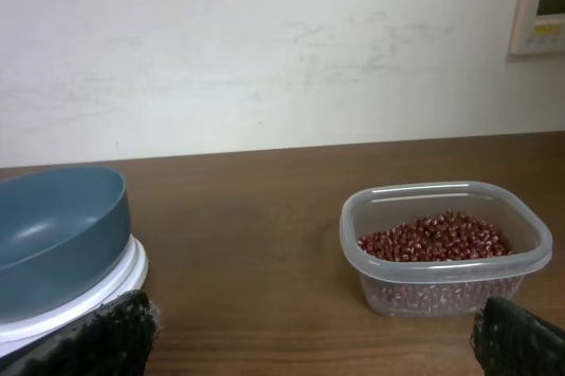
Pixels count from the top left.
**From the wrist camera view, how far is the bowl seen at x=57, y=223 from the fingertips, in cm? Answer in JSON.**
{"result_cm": 38.0}

